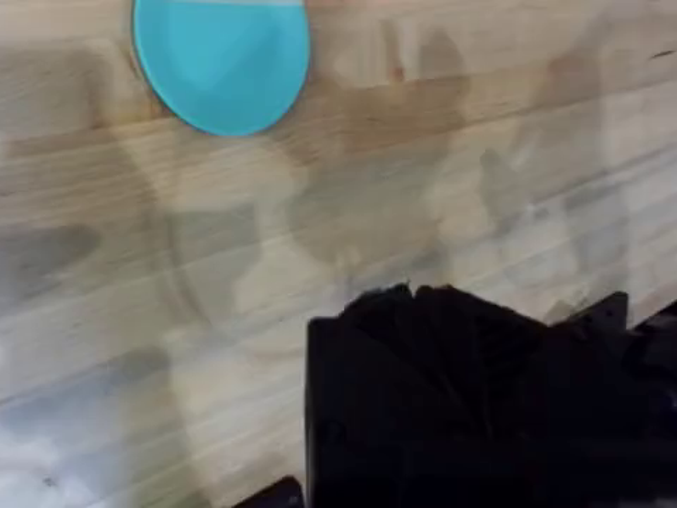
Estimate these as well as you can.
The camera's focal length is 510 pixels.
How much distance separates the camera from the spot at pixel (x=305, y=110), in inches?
14.2 inches
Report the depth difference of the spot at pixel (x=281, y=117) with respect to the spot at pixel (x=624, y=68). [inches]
-9.4 inches
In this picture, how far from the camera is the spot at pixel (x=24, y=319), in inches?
10.9 inches
